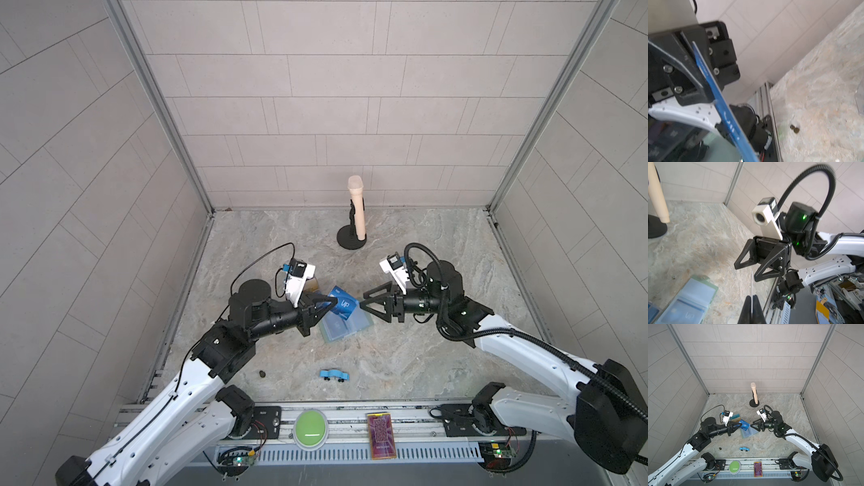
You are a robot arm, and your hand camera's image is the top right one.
**camera to point 657,112 distance pls**
From the lens, point 657,112 is about 46.0 centimetres away.

**Depth of point 813,156 from the viewer?**
From the lens, point 813,156 is about 34.8 centimetres away.

**Say the depth of point 863,71.**
Point 863,71 lies at roughly 36.7 centimetres from the camera.

**How far off is point 695,68 from whoever took this picture?**
In camera coordinates, point 695,68 has a depth of 14.4 centimetres.

